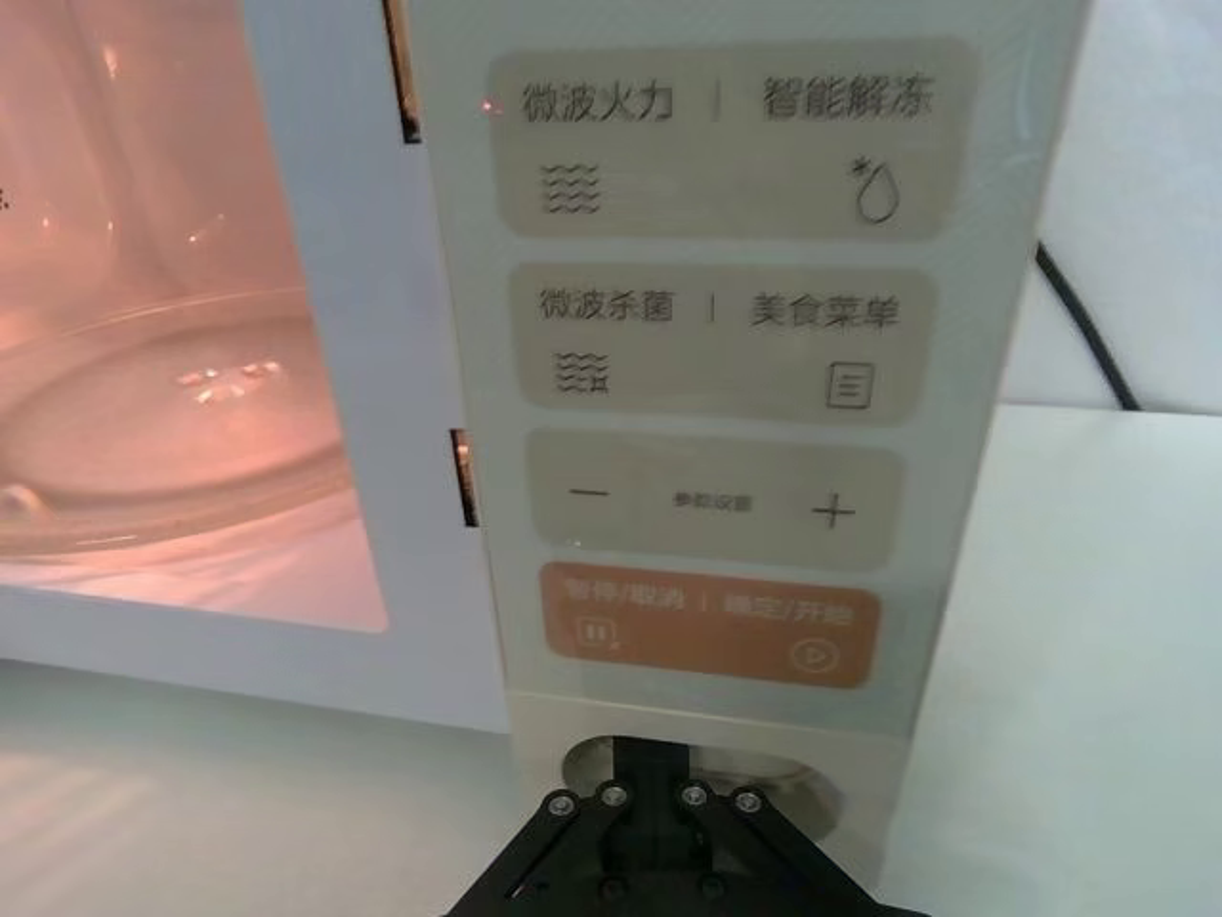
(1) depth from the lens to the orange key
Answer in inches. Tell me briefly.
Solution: I'd estimate 5.3 inches.
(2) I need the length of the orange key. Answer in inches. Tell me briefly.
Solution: around 2.3 inches
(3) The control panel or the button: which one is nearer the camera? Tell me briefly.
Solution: The control panel sits closer.
